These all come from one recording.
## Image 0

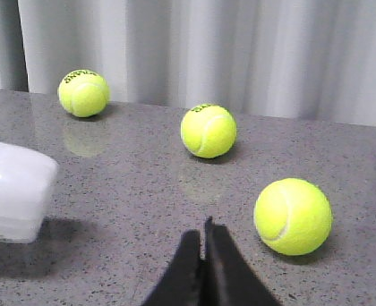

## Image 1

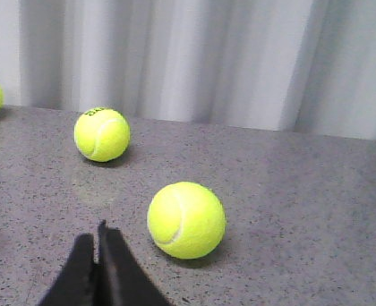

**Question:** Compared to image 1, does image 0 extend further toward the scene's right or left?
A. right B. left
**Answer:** B

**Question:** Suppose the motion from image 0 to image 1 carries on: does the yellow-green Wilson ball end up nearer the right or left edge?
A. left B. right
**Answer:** A

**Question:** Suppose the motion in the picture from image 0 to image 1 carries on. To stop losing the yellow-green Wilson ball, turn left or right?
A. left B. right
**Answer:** A

